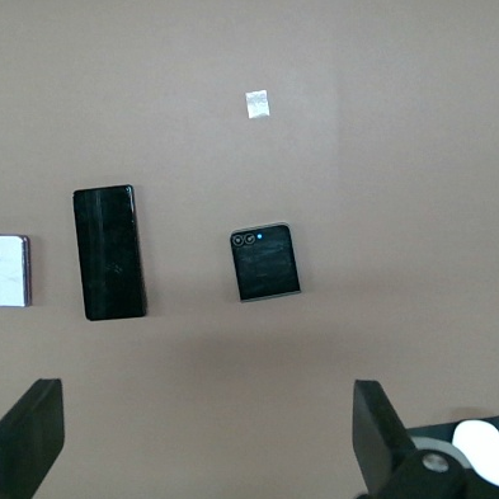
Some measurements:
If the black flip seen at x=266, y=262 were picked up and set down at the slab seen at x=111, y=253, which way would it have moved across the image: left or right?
Left.

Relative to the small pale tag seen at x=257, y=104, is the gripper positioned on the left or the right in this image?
Left.

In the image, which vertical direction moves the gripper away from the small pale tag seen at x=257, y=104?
Down.

